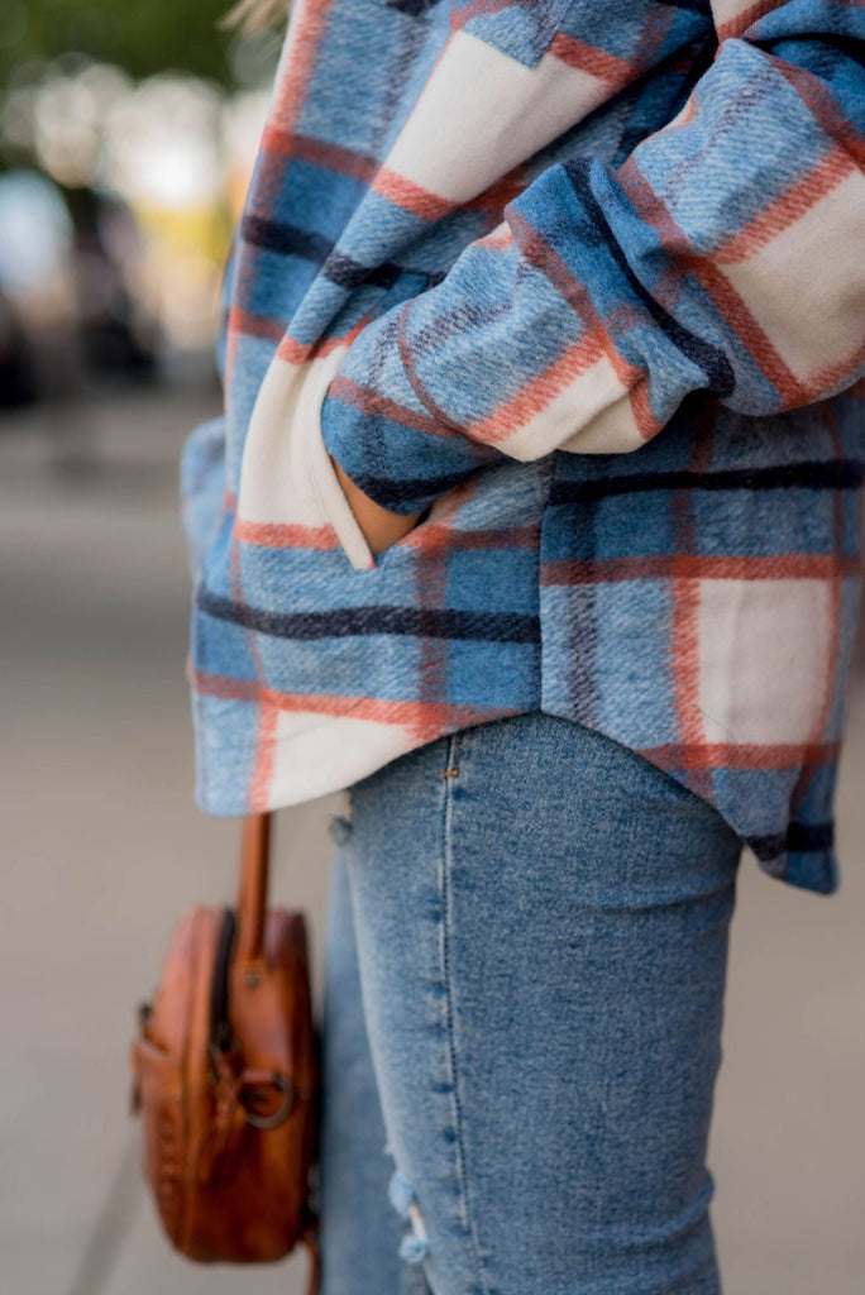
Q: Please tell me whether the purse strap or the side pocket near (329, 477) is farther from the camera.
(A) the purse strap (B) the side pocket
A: A
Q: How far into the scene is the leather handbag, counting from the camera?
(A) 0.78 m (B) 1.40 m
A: B
